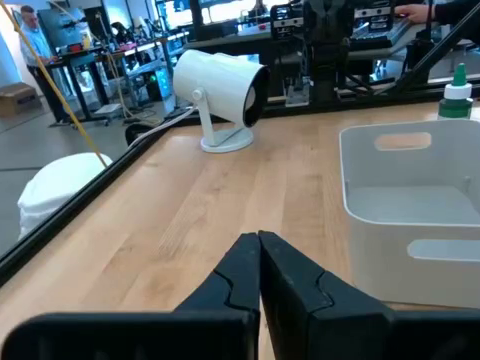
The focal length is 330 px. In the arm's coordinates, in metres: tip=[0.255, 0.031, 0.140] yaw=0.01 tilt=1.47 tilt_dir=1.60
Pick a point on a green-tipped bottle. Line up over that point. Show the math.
Green-tipped bottle: pixel (457, 97)
Where the gripper would land: below the picture
Gap right in the picture ≈ 0.281 m
Gap up in the picture ≈ 0.329 m
Picture right, in the arm's axes = (cos(yaw), sin(yaw)) = (cos(0.01), sin(0.01)) = (1.000, 0.010)
Picture up, in the arm's axes = (-sin(yaw), cos(yaw)) = (-0.010, 1.000)
Move = gap right × picture right + gap up × picture up = 0.281 × (1.000, 0.010) + 0.329 × (-0.010, 1.000) = (0.278, 0.332) m
Target = tip + move = (0.255, 0.031) + (0.278, 0.332) = (0.533, 0.363) m
Distance to move = √(0.278² + 0.332²) = 0.433 m
Lined up to begin with (within 0.02 m)? 0.433 ≥ 0.02, so no
